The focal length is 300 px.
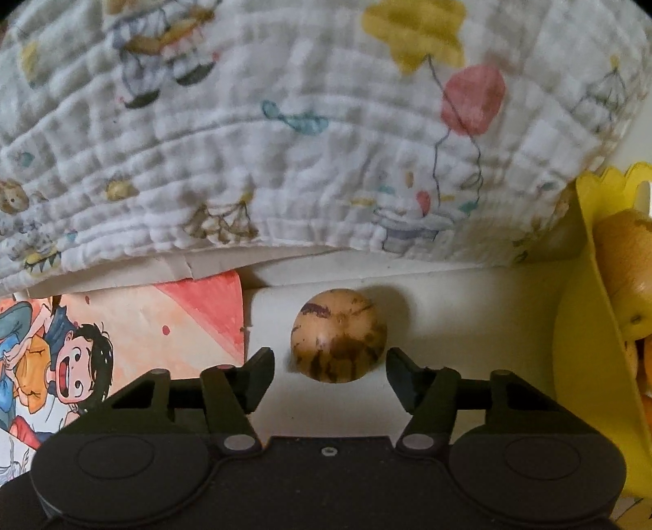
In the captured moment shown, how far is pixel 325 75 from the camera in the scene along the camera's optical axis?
73mm

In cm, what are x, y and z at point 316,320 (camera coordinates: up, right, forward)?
(-1.9, -0.7, 14.3)

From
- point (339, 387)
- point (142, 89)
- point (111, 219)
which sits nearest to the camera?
point (142, 89)

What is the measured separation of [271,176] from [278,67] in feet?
0.14

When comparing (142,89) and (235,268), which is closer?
(142,89)

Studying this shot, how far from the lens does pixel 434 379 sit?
0.281ft

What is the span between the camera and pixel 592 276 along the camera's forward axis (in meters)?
0.10

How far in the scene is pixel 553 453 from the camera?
0.04 m

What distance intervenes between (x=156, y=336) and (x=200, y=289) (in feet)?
0.16

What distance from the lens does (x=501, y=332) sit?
0.558 feet

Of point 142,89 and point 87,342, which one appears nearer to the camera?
point 142,89

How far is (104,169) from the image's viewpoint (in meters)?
0.09

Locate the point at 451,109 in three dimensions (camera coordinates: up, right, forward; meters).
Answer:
(0.053, 0.038, 0.079)

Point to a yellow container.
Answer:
[591, 346]

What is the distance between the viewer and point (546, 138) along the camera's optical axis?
0.272 ft

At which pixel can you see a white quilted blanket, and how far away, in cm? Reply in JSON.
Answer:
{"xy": [285, 122], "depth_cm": 8.6}

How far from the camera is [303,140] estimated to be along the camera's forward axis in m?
0.09

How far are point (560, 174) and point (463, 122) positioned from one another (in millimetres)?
57

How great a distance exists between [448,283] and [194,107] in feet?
0.57
